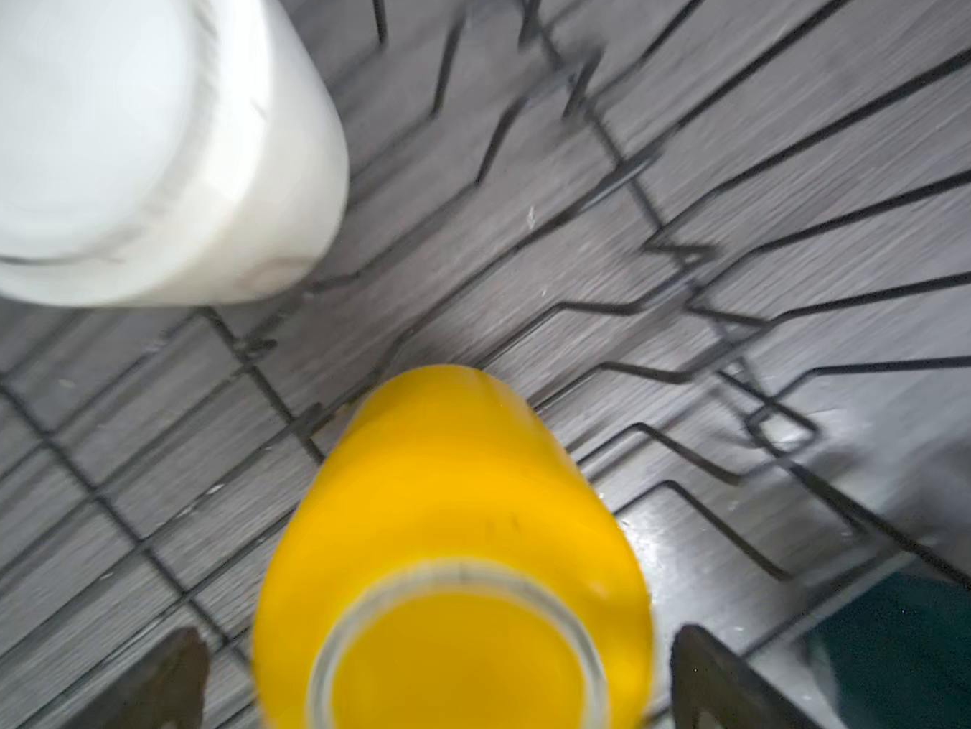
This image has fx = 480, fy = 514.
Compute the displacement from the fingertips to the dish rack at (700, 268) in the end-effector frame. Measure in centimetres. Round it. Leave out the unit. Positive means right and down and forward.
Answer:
[11, -4, 13]
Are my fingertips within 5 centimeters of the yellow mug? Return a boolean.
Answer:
true
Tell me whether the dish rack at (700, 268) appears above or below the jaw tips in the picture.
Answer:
above
